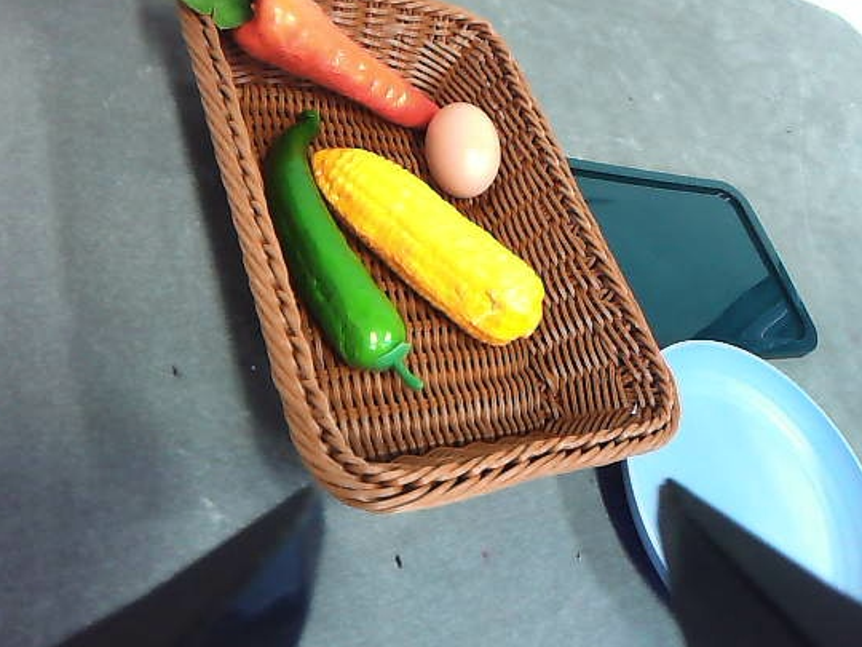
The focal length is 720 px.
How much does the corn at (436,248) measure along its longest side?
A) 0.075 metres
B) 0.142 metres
B) 0.142 metres

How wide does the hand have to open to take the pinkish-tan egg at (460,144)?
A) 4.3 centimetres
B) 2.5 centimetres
A) 4.3 centimetres

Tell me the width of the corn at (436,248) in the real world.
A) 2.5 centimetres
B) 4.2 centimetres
B) 4.2 centimetres

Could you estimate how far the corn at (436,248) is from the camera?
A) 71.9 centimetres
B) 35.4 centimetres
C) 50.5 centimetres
B) 35.4 centimetres

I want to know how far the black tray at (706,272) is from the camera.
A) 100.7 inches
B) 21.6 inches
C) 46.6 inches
B) 21.6 inches

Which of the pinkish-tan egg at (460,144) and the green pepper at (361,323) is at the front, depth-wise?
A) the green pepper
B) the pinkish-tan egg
A) the green pepper

